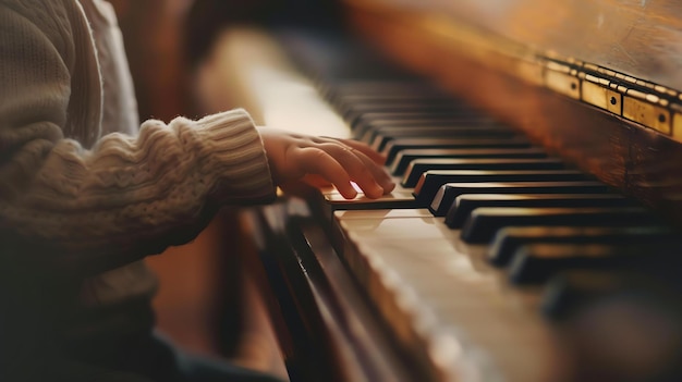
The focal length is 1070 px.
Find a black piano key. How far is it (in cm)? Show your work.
Pixel: (549, 218)
Edge pixels: (462, 226), (656, 216)
Apparent span = sqrt((656 - 462)^2 + (226 - 216)^2) = 194 px
True span ≈ 8.5 cm
Depth = focal length * true span / apparent span = 1070 * 8.5 / 194 = 46.9 cm
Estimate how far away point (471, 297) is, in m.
0.41
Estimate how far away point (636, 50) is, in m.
0.50
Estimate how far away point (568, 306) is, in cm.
39.8
